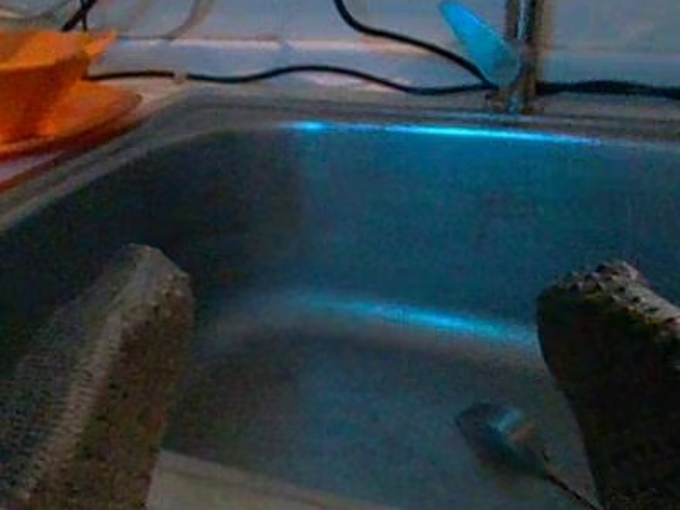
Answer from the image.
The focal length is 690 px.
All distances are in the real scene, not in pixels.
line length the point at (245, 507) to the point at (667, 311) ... 11.2 cm
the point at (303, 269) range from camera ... 51.3 cm
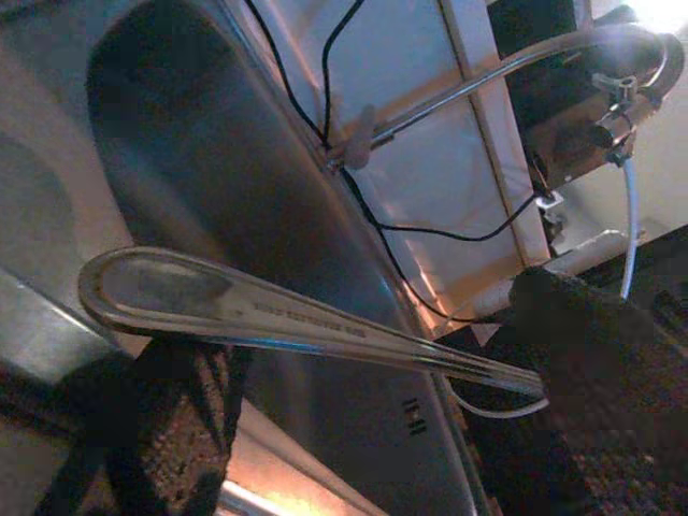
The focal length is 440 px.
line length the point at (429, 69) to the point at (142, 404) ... 48.6 cm
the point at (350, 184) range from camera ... 54.1 cm
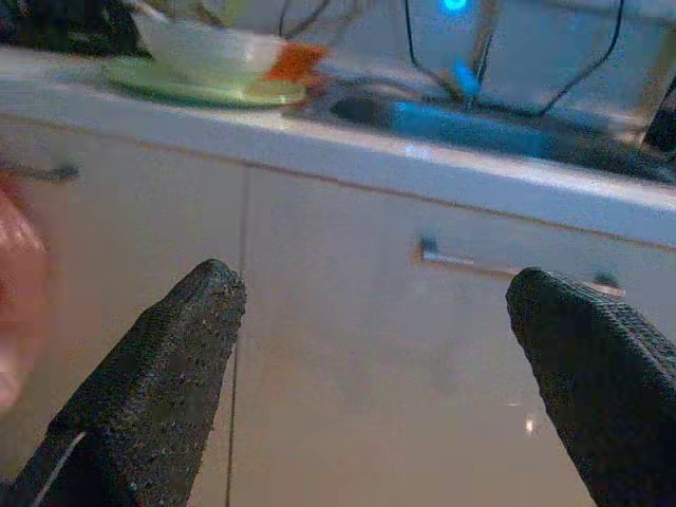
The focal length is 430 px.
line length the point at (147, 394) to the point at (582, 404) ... 7.1 cm
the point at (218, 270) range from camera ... 9.3 cm
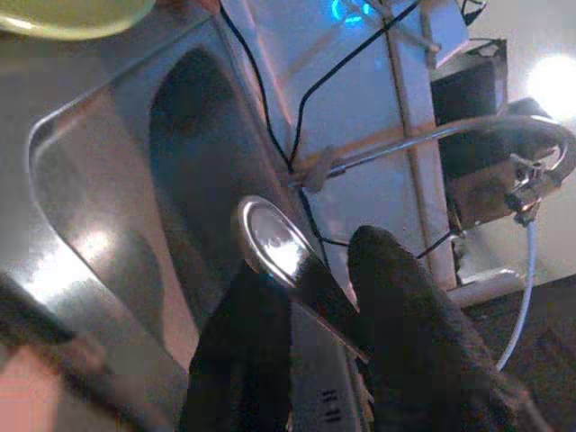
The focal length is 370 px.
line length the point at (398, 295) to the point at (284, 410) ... 3.0 cm
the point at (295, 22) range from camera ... 42.9 cm
